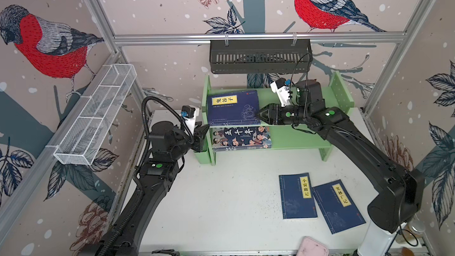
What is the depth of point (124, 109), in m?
1.080
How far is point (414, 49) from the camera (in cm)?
93.7
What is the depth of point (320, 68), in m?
1.085
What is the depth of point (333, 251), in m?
0.820
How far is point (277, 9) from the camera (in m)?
0.891
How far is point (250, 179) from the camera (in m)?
0.964
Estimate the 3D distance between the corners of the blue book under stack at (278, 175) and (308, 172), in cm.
12.6
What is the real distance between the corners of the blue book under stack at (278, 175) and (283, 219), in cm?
17.9
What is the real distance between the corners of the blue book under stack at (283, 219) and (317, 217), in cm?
12.7
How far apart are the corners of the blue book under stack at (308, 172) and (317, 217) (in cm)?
17.8
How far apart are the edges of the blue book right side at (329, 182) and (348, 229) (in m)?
0.181
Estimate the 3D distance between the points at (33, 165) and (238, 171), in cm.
65.5
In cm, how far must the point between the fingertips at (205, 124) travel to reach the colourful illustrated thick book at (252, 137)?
22.0
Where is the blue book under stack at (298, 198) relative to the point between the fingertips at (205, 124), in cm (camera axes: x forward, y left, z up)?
11.8, -34.7, -28.9
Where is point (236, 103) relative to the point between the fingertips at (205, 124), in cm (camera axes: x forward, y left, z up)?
3.8, -10.7, 7.7
